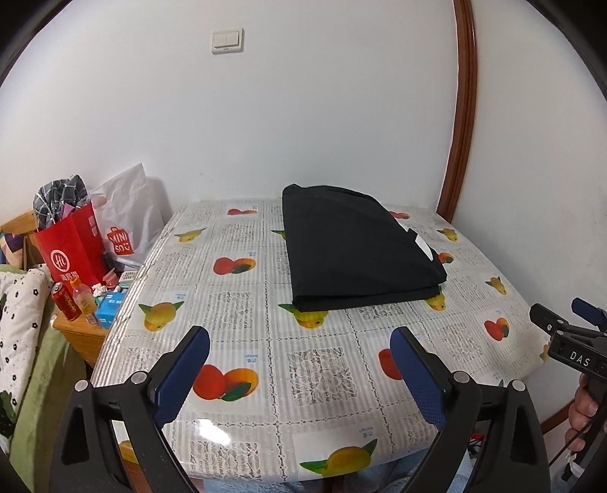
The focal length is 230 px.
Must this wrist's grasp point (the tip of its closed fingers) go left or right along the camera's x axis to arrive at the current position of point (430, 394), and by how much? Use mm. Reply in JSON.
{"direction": "right", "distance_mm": 48}

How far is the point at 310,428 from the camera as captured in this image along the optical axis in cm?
21.3

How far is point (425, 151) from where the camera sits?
67.5cm

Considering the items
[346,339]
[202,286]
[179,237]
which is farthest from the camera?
[179,237]

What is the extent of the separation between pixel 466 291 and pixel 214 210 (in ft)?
2.224

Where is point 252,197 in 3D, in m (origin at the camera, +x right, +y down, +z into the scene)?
(-0.152, -0.205, 0.709)

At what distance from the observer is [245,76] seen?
0.485 m

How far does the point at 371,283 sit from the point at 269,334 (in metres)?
0.178

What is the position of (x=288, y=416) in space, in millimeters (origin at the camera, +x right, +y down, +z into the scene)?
(-14, 175, 223)

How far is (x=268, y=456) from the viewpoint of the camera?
18.1 centimetres

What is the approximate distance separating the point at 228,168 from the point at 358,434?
0.707 metres

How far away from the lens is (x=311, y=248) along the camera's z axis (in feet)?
1.346

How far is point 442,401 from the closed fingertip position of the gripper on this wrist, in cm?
8.8

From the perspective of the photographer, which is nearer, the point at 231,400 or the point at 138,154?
the point at 231,400

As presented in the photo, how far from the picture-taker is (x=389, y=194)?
2.504 feet

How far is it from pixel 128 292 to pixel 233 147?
489 mm

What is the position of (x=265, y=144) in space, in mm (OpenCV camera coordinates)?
(-103, -346, 619)

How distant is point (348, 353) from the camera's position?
298 millimetres

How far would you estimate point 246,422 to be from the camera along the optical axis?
21.3cm

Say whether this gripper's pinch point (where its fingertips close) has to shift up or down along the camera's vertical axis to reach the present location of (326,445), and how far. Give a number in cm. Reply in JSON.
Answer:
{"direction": "down", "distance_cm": 16.4}

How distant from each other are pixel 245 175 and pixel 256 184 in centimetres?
4.6

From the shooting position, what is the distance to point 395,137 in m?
0.643

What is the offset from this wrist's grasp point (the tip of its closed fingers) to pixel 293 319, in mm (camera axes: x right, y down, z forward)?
(-10, 50, 214)

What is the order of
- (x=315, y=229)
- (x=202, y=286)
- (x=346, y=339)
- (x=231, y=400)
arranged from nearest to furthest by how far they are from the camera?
(x=231, y=400), (x=346, y=339), (x=202, y=286), (x=315, y=229)

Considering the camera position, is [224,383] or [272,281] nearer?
[224,383]

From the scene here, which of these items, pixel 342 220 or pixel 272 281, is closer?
pixel 272 281

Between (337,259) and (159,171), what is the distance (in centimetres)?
62.1
